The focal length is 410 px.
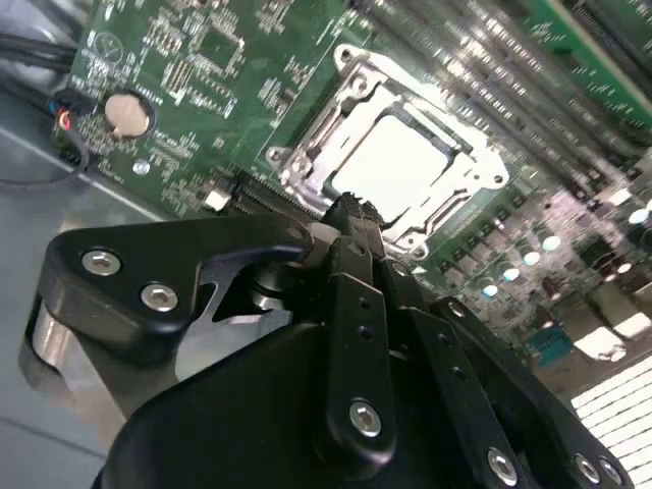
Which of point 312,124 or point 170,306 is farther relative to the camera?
point 312,124

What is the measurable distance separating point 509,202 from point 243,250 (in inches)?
6.22

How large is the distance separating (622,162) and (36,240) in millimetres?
255

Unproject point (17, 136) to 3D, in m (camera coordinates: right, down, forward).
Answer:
(-0.148, -0.051, 0.192)

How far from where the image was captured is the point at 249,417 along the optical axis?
0.202ft

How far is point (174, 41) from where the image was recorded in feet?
0.561

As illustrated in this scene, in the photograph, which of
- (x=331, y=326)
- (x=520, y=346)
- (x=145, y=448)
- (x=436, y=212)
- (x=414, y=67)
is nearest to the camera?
(x=145, y=448)

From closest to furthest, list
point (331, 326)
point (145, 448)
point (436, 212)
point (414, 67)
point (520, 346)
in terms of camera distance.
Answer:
point (145, 448), point (331, 326), point (414, 67), point (436, 212), point (520, 346)

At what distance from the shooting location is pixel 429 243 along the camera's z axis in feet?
0.722

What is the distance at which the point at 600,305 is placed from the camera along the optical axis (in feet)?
0.726

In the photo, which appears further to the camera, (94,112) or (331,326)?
(94,112)

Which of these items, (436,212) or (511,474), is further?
(436,212)

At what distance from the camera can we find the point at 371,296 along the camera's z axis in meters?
0.097

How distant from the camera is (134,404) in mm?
62

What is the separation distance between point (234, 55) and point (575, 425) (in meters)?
0.175

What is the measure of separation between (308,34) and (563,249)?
17.1 cm

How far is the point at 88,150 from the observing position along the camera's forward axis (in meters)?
0.201

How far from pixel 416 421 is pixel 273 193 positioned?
150 mm

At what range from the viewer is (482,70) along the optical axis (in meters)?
0.168

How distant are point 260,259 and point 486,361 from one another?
0.205ft

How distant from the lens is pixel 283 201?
8.21 inches

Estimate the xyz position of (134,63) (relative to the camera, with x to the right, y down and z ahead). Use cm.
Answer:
(-8.4, -7.9, 17.7)

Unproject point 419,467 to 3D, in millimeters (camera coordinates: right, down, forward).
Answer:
(16, 37, 66)
